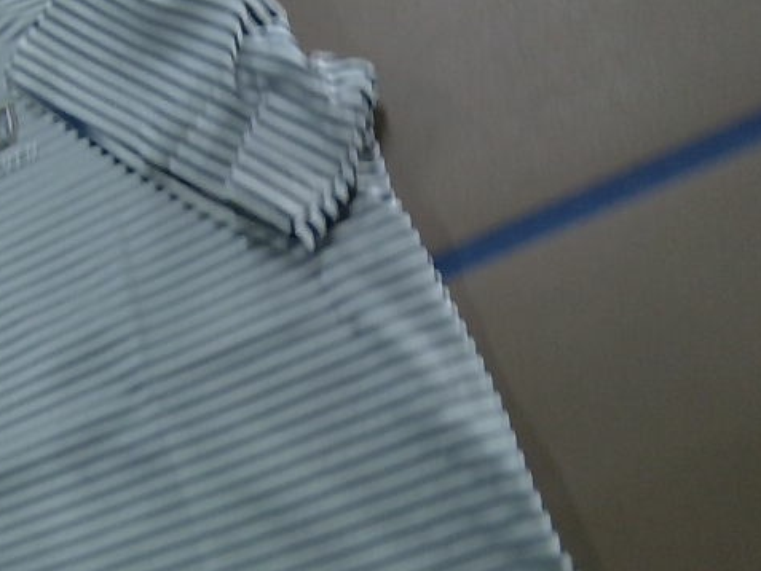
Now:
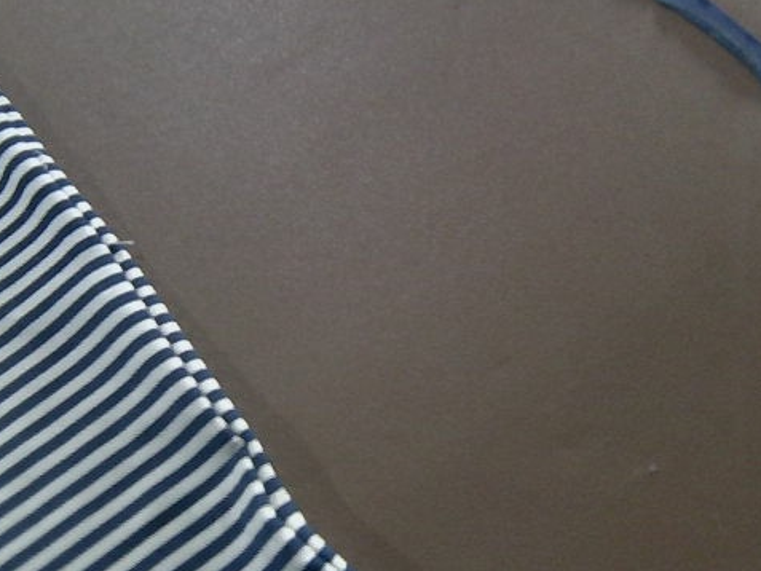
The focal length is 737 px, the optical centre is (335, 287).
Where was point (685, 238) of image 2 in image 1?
out of view
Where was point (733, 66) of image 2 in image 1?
out of view
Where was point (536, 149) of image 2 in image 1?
out of view
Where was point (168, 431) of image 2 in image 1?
out of view
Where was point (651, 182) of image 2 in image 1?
out of view
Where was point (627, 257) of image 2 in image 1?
out of view
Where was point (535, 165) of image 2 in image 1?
out of view
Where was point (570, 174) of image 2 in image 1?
out of view
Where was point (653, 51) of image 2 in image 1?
out of view
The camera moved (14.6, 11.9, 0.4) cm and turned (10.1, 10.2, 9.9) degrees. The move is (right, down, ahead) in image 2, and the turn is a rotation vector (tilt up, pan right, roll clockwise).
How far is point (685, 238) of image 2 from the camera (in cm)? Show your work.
Same point in image 1: out of view, so can't triangulate
Depth by eye ≈ 17.6 cm
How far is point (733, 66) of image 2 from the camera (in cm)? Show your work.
Same point in image 1: out of view, so can't triangulate
Depth by eye ≈ 18.7 cm
